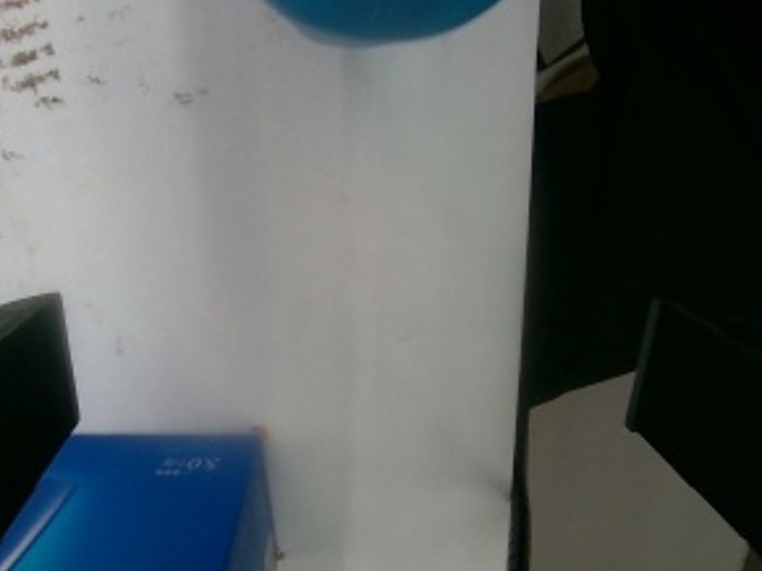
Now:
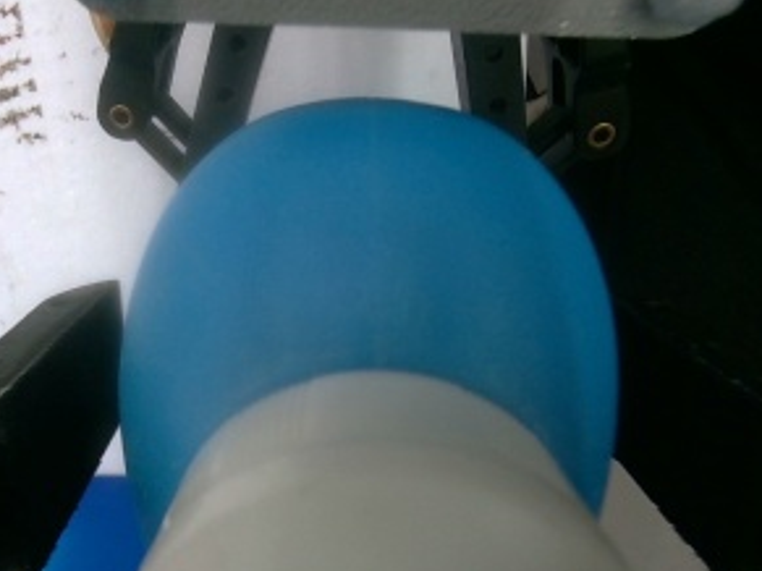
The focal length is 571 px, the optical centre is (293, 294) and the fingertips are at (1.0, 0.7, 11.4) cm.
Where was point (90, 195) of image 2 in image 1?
[107, 159]
